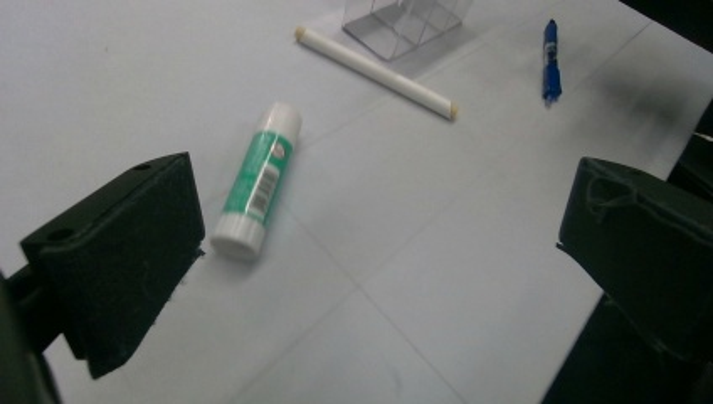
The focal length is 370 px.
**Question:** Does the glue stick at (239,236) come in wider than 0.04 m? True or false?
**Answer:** False.

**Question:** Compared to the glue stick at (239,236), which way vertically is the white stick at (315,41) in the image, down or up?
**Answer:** Up.

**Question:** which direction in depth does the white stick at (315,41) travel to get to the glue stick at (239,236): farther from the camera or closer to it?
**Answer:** Closer.

